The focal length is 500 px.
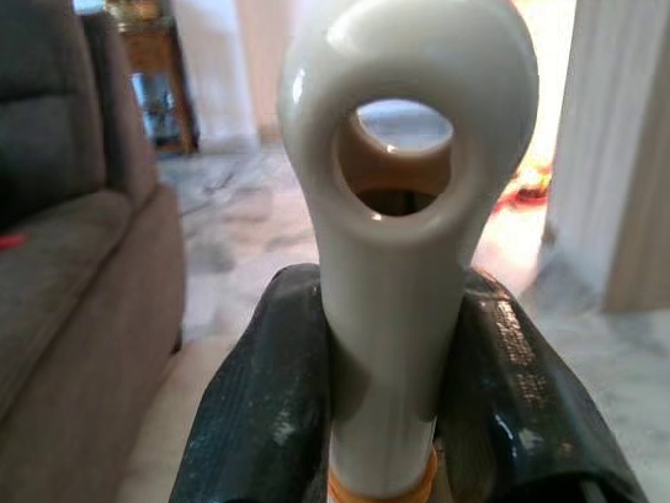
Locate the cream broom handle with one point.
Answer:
(404, 142)

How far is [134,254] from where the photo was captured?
0.919 metres

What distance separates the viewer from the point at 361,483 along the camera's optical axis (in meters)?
0.094

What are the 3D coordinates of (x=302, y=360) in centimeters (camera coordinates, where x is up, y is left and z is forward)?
(-1.4, 0.4, 6.6)

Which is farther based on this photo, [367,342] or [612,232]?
[612,232]

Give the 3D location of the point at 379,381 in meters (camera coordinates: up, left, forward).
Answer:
(-0.019, -0.007, 0.074)

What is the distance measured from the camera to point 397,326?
0.220 ft

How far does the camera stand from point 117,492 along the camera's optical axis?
942 mm

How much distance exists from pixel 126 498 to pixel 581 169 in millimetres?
1304

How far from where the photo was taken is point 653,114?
1022mm

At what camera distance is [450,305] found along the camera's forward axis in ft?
0.227

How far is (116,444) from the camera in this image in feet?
2.805

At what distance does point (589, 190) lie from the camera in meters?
1.293

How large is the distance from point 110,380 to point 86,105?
48.0 centimetres

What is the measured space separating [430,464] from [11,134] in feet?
3.155

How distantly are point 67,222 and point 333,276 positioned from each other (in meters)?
0.890

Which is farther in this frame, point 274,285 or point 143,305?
point 143,305

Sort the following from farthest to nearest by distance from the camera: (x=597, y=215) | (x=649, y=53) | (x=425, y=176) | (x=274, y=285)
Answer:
(x=597, y=215), (x=649, y=53), (x=274, y=285), (x=425, y=176)
